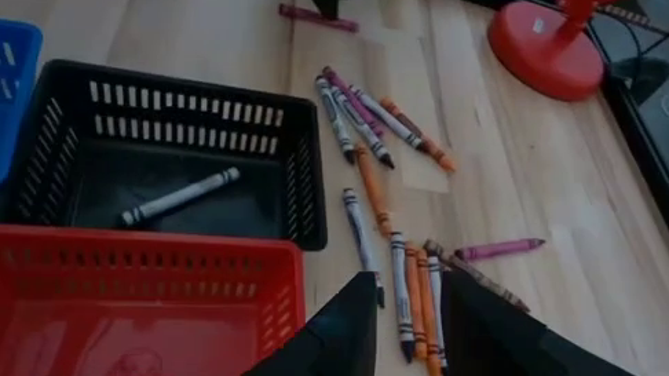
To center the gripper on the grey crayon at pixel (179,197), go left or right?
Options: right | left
left

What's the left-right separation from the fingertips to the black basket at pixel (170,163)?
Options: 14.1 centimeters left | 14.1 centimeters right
14.1 centimeters left

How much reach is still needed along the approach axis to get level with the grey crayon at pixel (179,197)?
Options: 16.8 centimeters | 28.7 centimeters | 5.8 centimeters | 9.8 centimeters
16.8 centimeters

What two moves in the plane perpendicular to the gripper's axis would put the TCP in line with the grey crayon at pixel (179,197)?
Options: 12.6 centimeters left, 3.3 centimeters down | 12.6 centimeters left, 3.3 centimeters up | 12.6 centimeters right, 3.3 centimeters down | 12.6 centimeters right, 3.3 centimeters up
12.6 centimeters left, 3.3 centimeters down

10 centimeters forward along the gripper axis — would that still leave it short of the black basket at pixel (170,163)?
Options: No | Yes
Yes

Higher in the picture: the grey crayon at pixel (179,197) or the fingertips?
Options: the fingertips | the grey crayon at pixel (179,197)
the grey crayon at pixel (179,197)

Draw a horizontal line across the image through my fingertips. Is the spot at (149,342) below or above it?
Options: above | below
below

